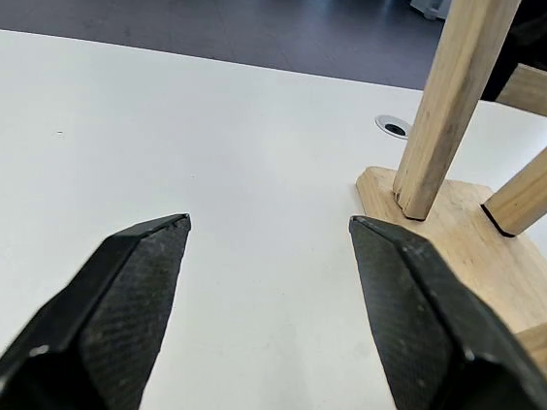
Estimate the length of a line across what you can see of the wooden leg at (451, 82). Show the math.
Physical size ≈ 3.5 cm
Edges: (429, 74), (481, 93)
Apparent size = √((481 − 429)² + (93 − 74)²) = 55 px
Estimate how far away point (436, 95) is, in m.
0.199
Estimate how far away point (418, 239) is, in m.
0.074
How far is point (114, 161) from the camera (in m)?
0.238
